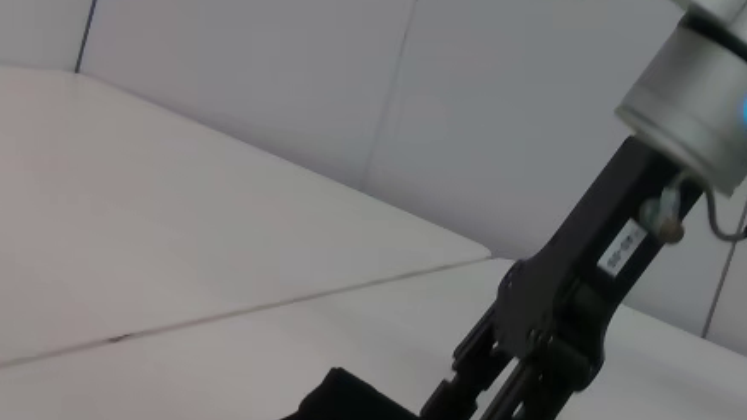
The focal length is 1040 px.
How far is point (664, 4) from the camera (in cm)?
92.9
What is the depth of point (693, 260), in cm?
91.3
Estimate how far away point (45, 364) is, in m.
0.498
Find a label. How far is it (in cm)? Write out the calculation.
Pixel: (625, 243)
Edges: (605, 270), (639, 225)
Apparent size = sqrt((639 - 605)^2 + (270 - 225)^2) = 56 px
True size ≈ 2.3 cm
Depth = focal length * true size / apparent size = 1040 * 2.3 / 56 = 42.7 cm
